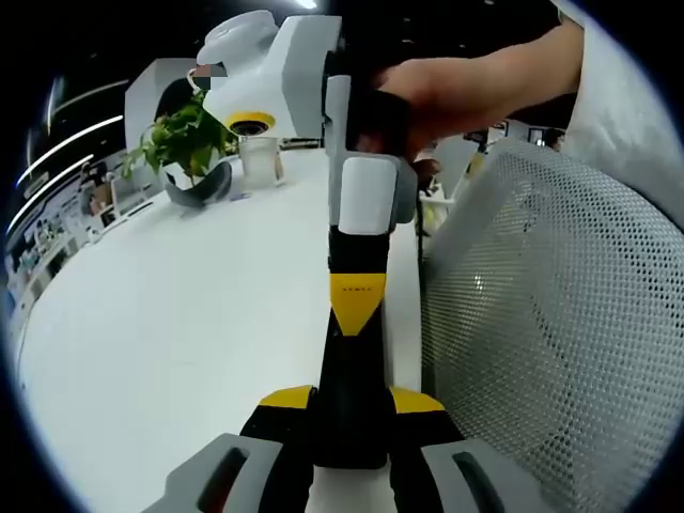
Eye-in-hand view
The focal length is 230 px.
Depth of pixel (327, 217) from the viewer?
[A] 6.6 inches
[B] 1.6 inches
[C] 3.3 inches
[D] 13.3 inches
[D]
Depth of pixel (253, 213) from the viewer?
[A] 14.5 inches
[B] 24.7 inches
[A]
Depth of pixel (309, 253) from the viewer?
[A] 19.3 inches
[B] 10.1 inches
[B]
